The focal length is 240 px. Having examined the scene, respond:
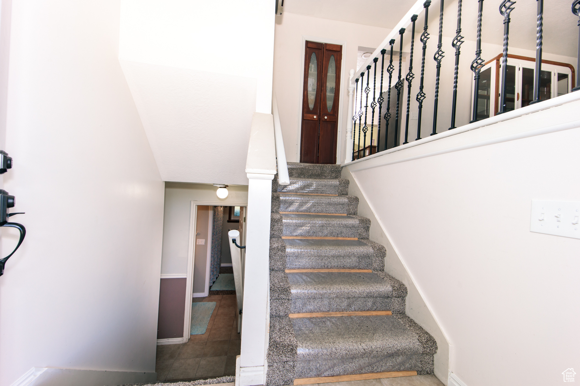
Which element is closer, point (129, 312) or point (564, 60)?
point (129, 312)

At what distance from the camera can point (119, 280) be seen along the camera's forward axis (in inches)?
64.8

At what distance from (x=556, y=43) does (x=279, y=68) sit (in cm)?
364

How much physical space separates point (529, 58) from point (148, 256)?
5.09m

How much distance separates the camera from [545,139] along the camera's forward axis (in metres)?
0.85

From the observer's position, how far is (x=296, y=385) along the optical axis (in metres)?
1.21

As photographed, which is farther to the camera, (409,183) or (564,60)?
(564,60)

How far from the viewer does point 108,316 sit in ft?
4.94

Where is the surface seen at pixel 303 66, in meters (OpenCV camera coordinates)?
(0.19, -1.84, 3.49)

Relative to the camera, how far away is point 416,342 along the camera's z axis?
4.23 feet

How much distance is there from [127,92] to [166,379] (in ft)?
10.4

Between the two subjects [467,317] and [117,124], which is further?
[117,124]

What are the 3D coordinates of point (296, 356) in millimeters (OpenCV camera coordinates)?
(34, 829, 1211)

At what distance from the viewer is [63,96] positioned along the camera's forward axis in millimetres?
1045

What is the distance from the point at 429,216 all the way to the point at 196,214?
3.06 meters

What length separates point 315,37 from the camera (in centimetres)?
345

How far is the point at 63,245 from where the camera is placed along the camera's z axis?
3.59ft

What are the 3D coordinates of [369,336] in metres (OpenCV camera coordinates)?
(0.44, 0.79, 1.32)

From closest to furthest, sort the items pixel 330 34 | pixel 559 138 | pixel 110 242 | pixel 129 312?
pixel 559 138
pixel 110 242
pixel 129 312
pixel 330 34

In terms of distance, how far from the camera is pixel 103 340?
1459mm

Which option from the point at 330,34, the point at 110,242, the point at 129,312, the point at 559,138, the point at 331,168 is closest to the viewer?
the point at 559,138

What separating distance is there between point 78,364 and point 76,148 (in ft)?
3.52

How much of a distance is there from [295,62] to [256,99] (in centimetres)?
215
